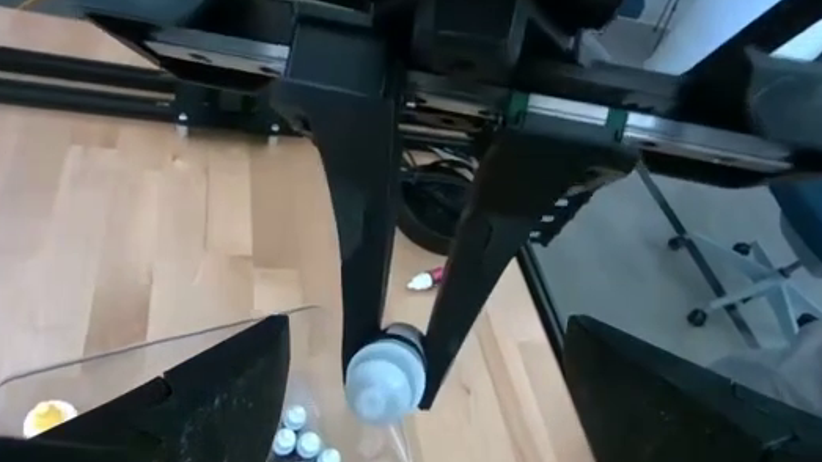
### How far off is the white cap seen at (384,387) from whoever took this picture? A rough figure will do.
Around 120 millimeters

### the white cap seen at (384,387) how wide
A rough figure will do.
Around 20 millimeters

